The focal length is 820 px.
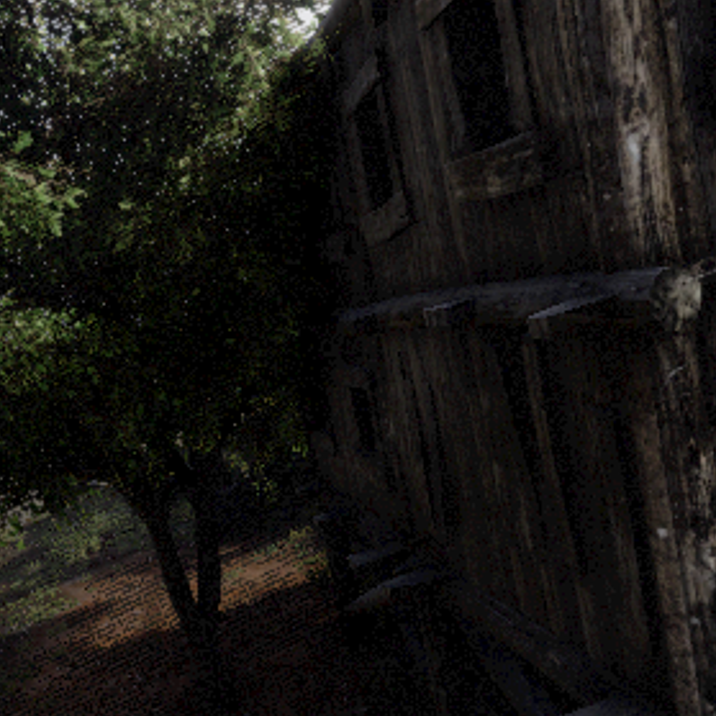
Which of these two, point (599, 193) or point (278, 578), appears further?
point (278, 578)

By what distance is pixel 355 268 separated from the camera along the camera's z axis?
9650 mm

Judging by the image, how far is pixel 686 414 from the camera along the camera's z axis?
480 centimetres

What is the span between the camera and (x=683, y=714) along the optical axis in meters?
4.97

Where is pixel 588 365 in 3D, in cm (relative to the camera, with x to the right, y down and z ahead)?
(136, 10, 528)

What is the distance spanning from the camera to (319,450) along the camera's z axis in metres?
12.9

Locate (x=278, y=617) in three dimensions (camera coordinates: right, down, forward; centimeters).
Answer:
(-162, 527, 1589)

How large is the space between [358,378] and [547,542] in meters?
4.10

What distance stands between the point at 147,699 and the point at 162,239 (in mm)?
8876

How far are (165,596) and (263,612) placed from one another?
10.8 ft

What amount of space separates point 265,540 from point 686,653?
16248mm

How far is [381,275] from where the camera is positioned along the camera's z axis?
8.82 meters

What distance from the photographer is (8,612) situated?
19.2 m

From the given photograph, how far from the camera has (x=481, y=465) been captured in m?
7.14

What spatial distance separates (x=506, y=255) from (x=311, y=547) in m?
14.1

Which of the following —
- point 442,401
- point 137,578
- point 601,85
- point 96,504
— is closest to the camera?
point 601,85

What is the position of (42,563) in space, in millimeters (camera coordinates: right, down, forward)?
(-9252, 6005, 22416)

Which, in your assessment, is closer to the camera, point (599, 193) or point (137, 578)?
point (599, 193)

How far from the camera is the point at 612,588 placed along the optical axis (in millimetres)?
5590

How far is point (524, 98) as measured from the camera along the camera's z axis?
5.37 meters

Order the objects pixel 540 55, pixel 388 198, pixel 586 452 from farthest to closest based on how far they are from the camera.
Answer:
1. pixel 388 198
2. pixel 586 452
3. pixel 540 55

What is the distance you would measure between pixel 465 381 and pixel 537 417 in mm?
1243
